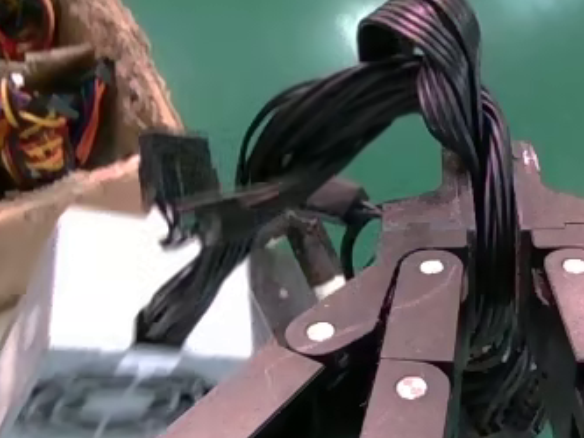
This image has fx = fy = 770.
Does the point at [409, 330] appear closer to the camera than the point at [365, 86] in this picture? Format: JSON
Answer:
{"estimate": true}
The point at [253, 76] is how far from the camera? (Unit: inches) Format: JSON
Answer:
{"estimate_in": 63.1}
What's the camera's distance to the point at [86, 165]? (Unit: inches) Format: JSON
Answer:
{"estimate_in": 19.7}
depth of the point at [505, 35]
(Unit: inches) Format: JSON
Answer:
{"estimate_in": 77.2}
